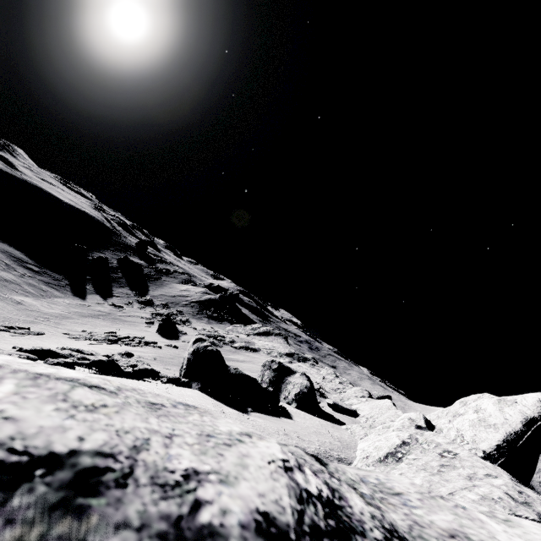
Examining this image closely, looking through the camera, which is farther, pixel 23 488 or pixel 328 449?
pixel 328 449

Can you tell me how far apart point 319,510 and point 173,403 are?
14.5 inches

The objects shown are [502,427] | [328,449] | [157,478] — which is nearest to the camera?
[157,478]

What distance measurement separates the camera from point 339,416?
42.7ft

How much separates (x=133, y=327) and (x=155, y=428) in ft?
119

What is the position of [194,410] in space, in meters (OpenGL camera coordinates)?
(-0.17, -0.32, -0.62)

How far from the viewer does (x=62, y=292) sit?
37.8 meters

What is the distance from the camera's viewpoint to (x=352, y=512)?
47cm

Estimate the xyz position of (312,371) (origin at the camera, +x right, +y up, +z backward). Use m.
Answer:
(4.37, -10.54, -28.23)

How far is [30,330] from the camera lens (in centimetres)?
2281

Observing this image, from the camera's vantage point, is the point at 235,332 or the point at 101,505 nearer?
the point at 101,505

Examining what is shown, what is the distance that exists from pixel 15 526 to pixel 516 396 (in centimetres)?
575

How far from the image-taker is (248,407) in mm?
7766

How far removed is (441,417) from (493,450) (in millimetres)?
2032

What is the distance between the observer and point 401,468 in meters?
3.43

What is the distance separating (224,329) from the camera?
4284 cm

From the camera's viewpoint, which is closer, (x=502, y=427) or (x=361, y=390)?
(x=502, y=427)

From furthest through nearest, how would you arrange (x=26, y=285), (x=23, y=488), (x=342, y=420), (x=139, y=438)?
(x=26, y=285), (x=342, y=420), (x=139, y=438), (x=23, y=488)

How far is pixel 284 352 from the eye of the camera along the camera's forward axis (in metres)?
32.0

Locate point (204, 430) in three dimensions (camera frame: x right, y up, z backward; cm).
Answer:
(-12, -30, -51)

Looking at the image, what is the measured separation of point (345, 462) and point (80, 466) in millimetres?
6921

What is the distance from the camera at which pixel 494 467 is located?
317 cm

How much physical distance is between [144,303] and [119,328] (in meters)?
13.7
